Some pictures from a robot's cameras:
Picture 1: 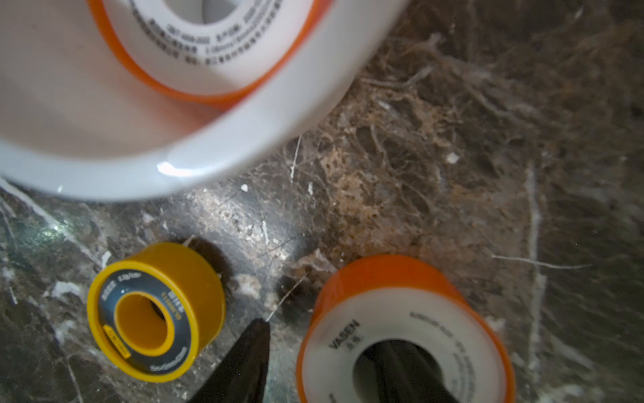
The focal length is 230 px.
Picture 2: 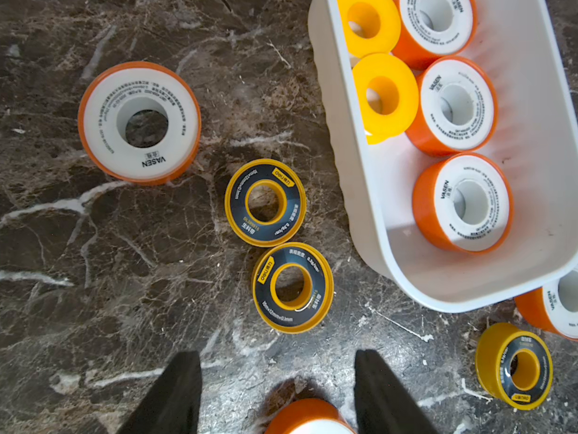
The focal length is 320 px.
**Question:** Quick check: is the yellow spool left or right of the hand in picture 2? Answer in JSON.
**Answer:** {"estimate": "right"}

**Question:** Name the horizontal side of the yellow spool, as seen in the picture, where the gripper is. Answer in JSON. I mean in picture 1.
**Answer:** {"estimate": "right"}

